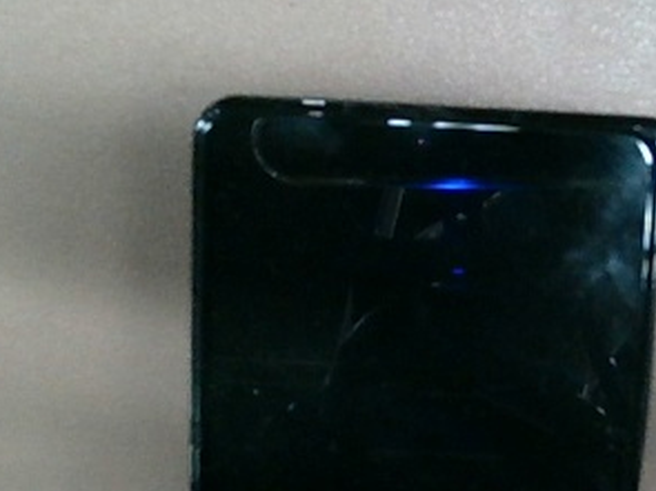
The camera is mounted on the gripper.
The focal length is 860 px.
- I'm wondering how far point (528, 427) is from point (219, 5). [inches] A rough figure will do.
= 3
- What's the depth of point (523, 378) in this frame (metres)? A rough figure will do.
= 0.12
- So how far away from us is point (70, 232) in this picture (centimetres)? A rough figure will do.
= 15
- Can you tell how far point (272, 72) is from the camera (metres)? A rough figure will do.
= 0.14
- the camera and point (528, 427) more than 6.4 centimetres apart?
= Yep.
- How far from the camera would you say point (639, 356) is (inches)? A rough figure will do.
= 5
